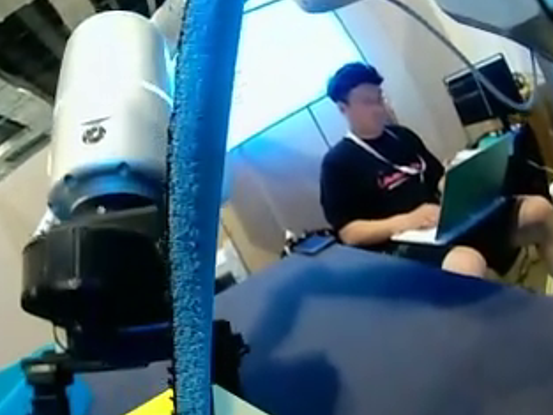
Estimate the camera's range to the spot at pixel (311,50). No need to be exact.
172 centimetres

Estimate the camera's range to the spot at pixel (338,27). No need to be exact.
163 centimetres

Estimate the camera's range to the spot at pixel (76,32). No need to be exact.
27 centimetres

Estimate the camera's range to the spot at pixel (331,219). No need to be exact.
144 centimetres

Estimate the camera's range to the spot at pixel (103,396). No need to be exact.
60 centimetres

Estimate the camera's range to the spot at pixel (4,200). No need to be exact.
213 centimetres

